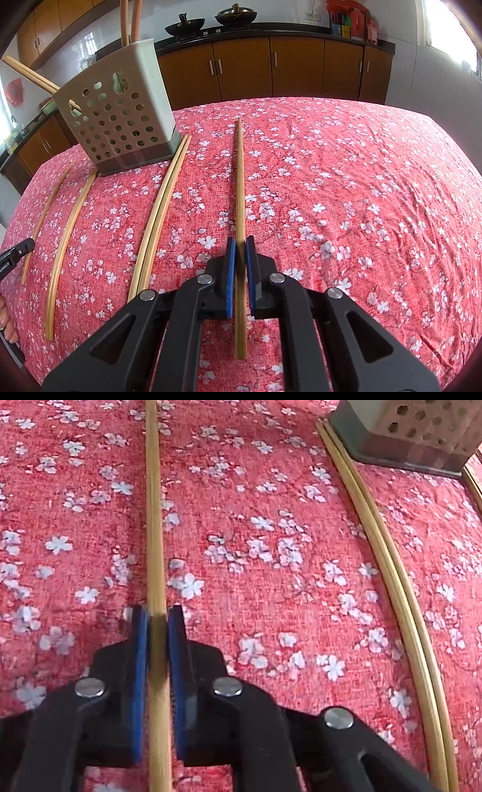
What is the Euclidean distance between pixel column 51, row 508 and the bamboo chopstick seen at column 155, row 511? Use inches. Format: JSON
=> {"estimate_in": 1.9}
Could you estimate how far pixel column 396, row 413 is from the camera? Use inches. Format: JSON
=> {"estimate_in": 7.8}
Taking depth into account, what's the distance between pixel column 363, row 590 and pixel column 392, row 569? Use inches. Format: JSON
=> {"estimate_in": 0.8}
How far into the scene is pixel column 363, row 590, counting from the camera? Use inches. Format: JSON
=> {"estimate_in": 6.8}
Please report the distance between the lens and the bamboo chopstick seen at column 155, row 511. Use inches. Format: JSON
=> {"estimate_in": 6.1}
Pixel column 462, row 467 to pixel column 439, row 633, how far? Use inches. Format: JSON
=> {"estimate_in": 6.8}
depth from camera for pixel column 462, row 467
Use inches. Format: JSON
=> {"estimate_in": 10.1}
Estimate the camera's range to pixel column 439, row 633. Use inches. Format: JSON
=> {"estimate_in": 6.8}
